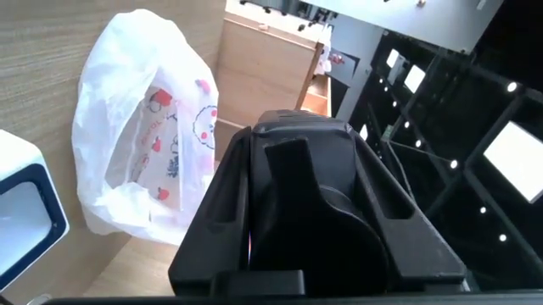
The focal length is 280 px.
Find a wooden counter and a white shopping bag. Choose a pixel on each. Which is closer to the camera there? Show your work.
Wooden counter: at (35, 69), depth ≈ 26.1 cm
White shopping bag: at (149, 127), depth ≈ 50.4 cm
Compare the depths: 26.1 < 50.4
Closer to the camera: wooden counter
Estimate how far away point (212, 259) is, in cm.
6.9
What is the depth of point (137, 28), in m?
0.322
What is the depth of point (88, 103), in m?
0.306
